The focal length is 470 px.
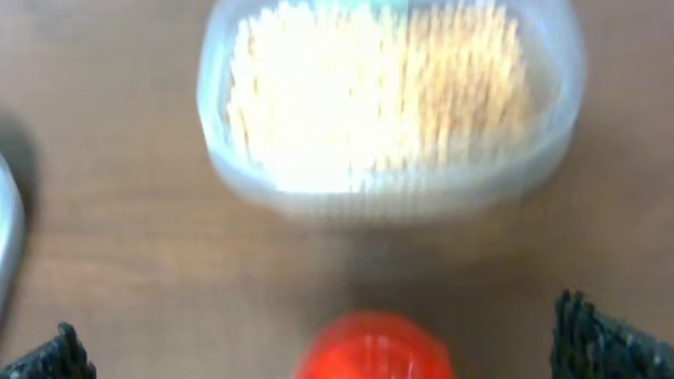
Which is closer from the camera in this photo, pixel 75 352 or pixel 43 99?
pixel 75 352

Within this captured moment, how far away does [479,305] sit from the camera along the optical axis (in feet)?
0.719

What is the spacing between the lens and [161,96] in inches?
11.69

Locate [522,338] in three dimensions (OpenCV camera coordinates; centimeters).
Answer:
(8.2, 6.6, 21.1)

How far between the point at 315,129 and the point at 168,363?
13.2 cm

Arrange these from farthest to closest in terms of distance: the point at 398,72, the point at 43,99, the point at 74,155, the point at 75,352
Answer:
the point at 43,99 → the point at 74,155 → the point at 398,72 → the point at 75,352

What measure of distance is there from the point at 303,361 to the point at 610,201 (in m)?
0.168

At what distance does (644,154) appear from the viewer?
0.813 feet

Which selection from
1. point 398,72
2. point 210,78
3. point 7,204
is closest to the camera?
point 210,78

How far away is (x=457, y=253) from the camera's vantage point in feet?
0.759

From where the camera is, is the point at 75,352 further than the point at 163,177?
No

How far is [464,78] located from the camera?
0.724ft

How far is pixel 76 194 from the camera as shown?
26.8cm

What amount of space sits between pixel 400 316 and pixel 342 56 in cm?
12.7

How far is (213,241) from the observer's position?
9.67 inches

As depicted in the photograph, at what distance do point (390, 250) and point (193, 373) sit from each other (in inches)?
4.40

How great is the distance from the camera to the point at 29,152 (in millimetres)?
287

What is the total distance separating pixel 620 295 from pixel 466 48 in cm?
13.3

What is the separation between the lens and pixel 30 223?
0.262 metres

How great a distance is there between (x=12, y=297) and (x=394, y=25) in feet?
0.825

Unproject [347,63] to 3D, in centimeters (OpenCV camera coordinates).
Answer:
(0.5, -6.1, 22.7)

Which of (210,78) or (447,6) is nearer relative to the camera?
(210,78)

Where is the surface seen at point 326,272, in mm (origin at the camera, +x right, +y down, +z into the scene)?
(-5, 41, 232)
